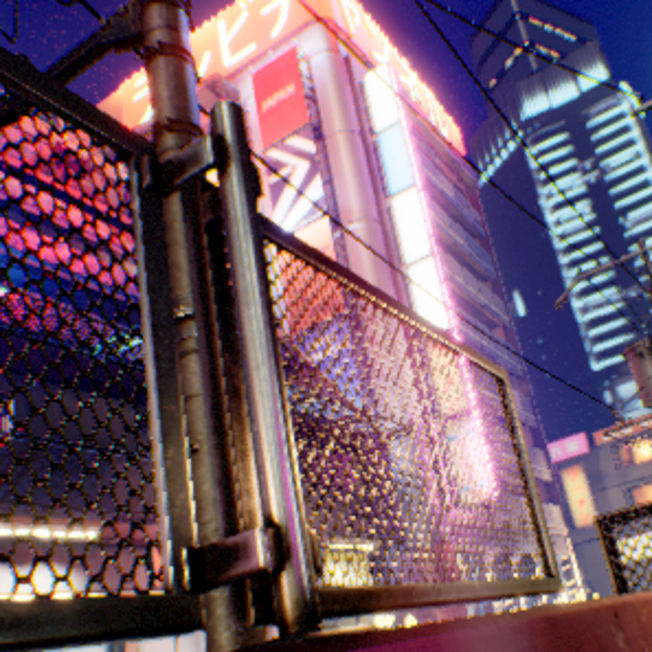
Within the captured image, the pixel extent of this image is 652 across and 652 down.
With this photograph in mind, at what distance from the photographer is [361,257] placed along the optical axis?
2901 cm

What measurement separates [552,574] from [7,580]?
10970 mm

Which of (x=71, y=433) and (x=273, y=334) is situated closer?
(x=273, y=334)

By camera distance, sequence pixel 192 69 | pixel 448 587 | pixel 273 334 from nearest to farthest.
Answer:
pixel 273 334 → pixel 448 587 → pixel 192 69

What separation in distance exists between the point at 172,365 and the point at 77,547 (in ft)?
41.5

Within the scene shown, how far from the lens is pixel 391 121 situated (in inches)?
1280

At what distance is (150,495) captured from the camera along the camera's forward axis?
13302 millimetres

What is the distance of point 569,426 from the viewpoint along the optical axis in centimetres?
7426

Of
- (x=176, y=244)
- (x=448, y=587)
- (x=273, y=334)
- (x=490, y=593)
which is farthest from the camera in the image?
(x=176, y=244)

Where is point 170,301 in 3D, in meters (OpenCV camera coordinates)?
(-0.34, -0.04, 1.70)

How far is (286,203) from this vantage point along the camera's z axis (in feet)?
102

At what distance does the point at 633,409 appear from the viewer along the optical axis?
70.6m

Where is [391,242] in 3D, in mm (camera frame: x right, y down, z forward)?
(2916, -3298, 29537)

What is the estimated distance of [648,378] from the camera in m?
16.2

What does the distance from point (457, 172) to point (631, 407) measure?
4123 centimetres

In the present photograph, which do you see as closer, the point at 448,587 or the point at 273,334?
the point at 273,334

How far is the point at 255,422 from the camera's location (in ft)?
4.91

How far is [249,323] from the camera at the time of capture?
1591 millimetres

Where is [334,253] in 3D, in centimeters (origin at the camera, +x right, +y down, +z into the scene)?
(57, -271, 2865)

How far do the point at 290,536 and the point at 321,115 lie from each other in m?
32.7

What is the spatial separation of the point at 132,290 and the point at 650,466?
120 ft

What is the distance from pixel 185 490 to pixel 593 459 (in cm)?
4810
